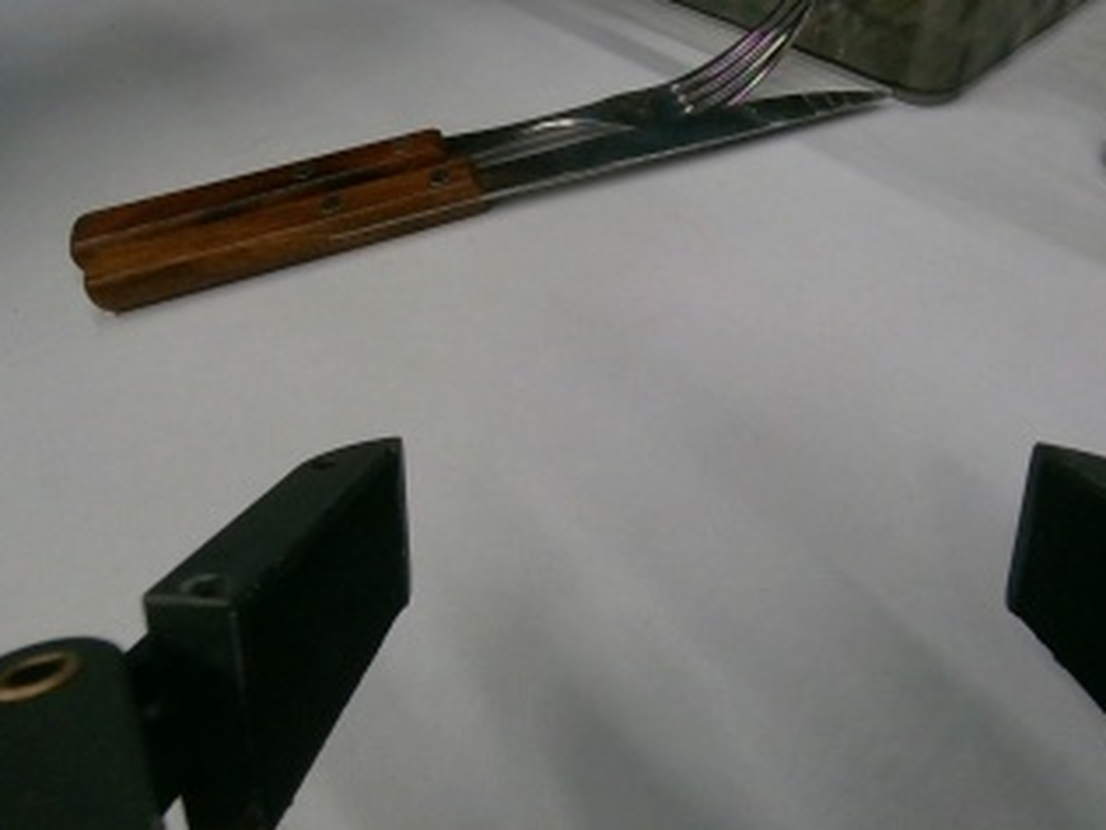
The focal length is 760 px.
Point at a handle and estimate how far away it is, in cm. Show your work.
Pixel: (176, 243)
Edge pixels: (83, 268), (469, 165)
Size in the image = √((469 − 83)² + (268 − 165)²) = 400 px
True size ≈ 9.6 cm
Depth = focal length × true size / size in the image = 760 × 9.6 / 400 = 18.2 cm
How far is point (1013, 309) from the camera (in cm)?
15.2
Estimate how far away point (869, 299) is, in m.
0.16
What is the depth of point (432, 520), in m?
0.14
